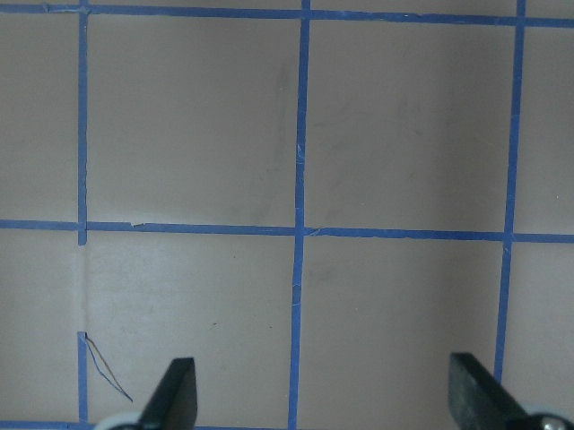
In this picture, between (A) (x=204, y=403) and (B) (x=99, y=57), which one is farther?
(A) (x=204, y=403)

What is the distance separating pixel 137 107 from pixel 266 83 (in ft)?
0.48

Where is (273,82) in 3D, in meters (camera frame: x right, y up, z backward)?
(-0.018, 0.147, -0.463)

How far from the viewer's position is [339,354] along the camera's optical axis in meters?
0.49

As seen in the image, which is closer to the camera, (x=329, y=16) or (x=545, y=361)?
(x=329, y=16)

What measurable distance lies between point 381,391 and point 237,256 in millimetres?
232

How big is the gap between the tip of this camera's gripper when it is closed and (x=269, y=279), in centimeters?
32.2

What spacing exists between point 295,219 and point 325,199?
0.04m

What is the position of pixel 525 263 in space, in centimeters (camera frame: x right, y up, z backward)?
(27.2, -5.6, -48.0)

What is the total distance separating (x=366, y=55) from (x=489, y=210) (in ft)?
0.73

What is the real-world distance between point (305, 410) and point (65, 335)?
29.4 centimetres

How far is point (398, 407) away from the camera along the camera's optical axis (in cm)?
49.2

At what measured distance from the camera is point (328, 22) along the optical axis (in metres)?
0.46

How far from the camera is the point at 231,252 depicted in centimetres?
47.7

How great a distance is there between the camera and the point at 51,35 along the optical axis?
1.501 feet

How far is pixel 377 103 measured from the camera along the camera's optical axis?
1.526 ft

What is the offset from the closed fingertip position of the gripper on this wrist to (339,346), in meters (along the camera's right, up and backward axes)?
(0.047, -0.096, -0.326)

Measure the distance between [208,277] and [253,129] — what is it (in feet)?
0.58

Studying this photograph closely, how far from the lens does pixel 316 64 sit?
0.46 metres

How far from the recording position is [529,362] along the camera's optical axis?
48.9 centimetres

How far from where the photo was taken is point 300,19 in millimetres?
457

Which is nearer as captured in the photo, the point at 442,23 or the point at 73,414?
the point at 442,23

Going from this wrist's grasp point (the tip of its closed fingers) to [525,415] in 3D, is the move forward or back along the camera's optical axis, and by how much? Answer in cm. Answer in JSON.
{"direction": "back", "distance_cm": 5.0}

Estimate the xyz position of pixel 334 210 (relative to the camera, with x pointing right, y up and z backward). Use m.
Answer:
(0.051, 0.006, -0.474)

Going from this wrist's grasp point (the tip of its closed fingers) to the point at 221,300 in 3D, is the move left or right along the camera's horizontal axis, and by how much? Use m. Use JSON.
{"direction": "left", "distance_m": 0.089}
